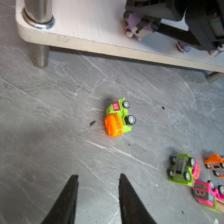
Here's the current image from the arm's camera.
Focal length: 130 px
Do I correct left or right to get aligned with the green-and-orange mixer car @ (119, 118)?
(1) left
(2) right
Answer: 2
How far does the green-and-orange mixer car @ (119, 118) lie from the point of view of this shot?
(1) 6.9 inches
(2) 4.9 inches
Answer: 1
